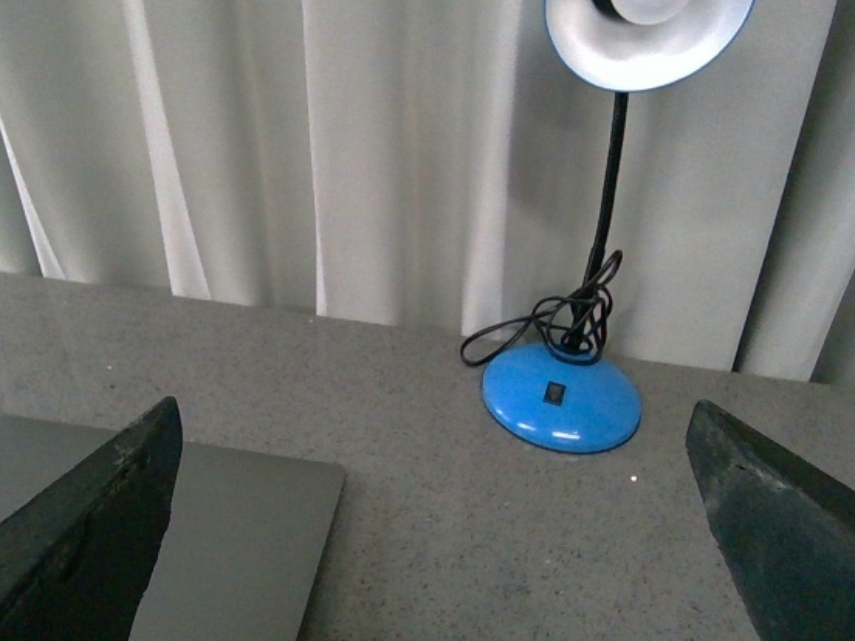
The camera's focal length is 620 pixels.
In this image, is the point seen at (256, 519) less than 50 centimeters from the tips of the fingers? (yes/no)
Yes
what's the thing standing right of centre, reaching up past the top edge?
A desk lamp
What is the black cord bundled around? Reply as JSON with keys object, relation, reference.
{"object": "black cord", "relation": "around", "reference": "lamp stem"}
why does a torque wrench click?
It clicks to tell you the set torque has been reached, so you stop tightening.
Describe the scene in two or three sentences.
A desk lamp with a round base stands on a grey speckled surface in front of pale curtains. A flat grey panel lies at the lower left. Two dark gripper fingers poke in from the left and right edges.
